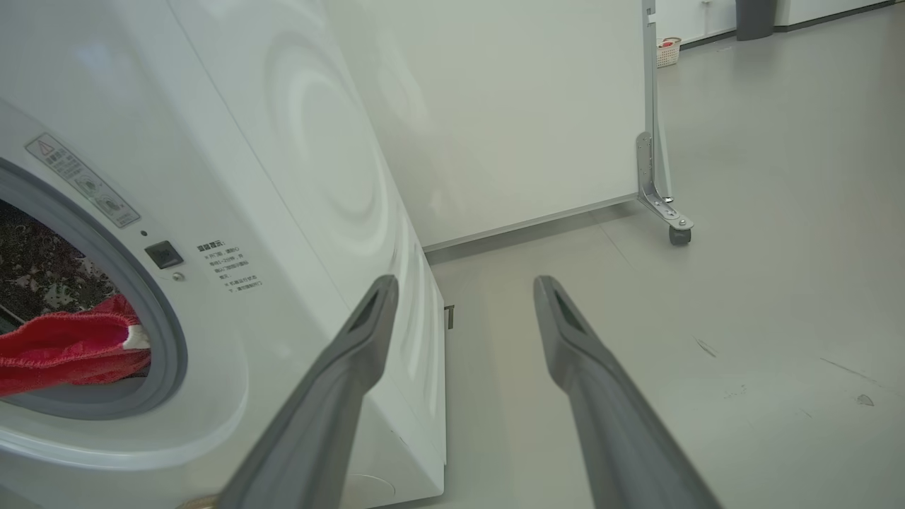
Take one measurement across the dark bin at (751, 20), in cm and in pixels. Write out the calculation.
Physical size ≈ 24.4 cm
Edge pixels: (737, 20), (774, 20)
Size in pixels = 774 − 737 = 37 px
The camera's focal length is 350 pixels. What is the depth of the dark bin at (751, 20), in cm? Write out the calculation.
Depth = focal length × physical size ÷ size in pixels = 350 × 24.4 ÷ 37 = 230.8 cm
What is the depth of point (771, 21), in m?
2.35
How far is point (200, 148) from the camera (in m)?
0.22
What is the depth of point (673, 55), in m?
2.38
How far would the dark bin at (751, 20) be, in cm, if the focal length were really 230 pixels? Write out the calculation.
Depth = focal length × physical size ÷ size in pixels = 230 × 24.4 ÷ 37 = 151.7 cm
